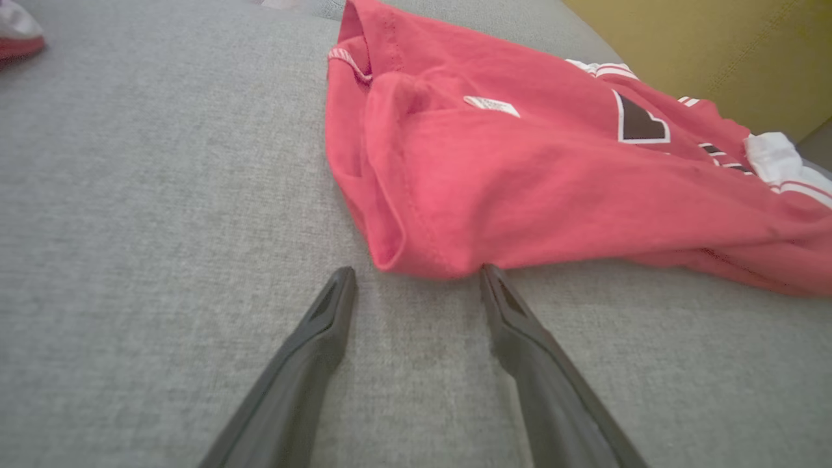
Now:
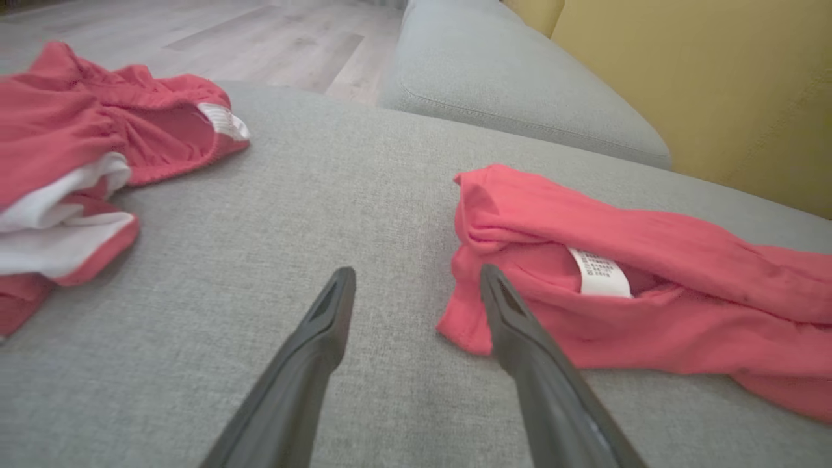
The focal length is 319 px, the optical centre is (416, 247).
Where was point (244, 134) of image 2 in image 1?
[25, 29]
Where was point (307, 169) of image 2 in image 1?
[130, 79]
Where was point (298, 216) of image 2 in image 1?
[91, 152]
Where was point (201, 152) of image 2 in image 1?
out of view
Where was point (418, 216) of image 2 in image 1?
[307, 145]
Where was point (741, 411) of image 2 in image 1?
[769, 401]
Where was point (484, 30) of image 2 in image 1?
out of view
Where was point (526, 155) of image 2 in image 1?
hidden
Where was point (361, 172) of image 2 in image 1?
[222, 82]
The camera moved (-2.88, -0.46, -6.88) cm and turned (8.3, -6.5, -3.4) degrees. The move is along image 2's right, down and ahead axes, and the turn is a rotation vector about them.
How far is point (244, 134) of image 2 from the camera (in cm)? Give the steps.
In image 1: (25, 29)
Lens distortion: too large to triangulate
Estimated depth ≈ 22.7 cm
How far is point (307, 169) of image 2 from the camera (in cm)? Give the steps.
In image 1: (130, 79)
Lens distortion: too large to triangulate
Estimated depth ≈ 22.7 cm
